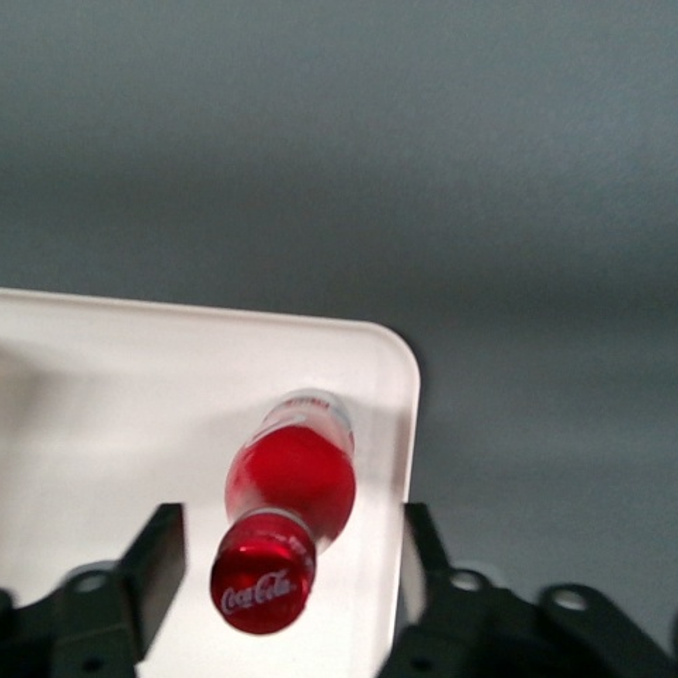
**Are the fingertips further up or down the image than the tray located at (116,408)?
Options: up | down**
down

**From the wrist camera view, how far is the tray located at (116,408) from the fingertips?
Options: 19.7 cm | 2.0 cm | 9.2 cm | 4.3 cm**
19.7 cm

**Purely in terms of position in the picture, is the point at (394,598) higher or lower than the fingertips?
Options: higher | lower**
lower

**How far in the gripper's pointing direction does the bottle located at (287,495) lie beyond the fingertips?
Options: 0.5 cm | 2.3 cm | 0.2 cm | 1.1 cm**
2.3 cm

